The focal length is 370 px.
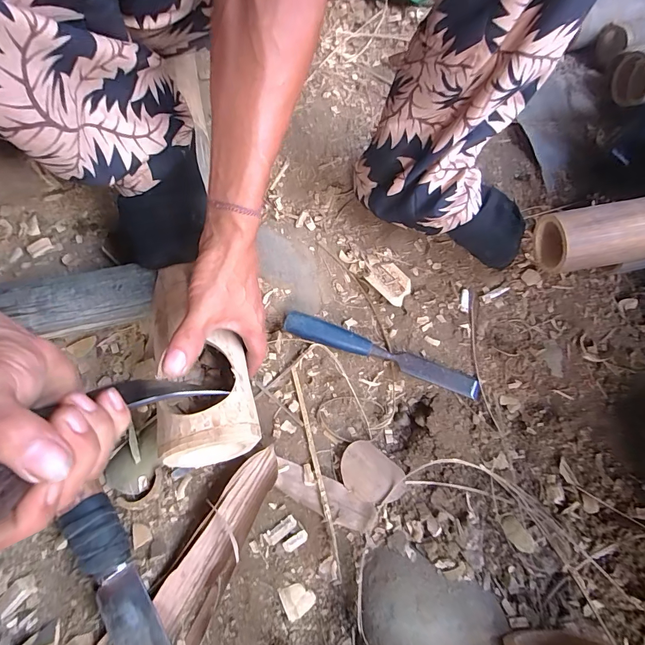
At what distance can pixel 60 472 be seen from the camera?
167mm

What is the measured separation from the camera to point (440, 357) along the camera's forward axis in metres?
0.428

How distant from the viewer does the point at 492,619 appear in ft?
1.012

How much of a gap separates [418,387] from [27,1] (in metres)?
0.416

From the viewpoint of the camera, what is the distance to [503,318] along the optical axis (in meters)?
0.446

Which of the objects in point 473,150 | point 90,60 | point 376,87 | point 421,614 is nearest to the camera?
point 90,60

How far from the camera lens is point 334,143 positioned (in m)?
0.580

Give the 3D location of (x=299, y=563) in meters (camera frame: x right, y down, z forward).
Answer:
(-0.020, 0.213, 0.332)

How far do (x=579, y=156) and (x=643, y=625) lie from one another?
56.2cm

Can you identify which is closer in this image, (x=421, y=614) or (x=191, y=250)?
(x=421, y=614)

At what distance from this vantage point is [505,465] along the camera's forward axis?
37.6cm

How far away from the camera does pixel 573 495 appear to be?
0.358 metres

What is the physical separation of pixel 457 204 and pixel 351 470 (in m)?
0.318

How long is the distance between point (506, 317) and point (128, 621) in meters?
0.471

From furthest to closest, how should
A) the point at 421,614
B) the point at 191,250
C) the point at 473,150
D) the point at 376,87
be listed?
1. the point at 376,87
2. the point at 473,150
3. the point at 191,250
4. the point at 421,614

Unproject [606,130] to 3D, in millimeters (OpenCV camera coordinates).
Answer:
(429, -291, 566)

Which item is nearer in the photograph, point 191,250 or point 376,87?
point 191,250

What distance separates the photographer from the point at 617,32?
1.991 feet

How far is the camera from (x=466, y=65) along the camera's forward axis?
1.103 feet

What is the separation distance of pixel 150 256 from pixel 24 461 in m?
0.238

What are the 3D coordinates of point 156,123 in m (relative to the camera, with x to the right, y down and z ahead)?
(-0.147, -0.176, 0.331)

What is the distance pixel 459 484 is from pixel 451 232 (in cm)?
29.4

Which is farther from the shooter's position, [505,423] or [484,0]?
[505,423]
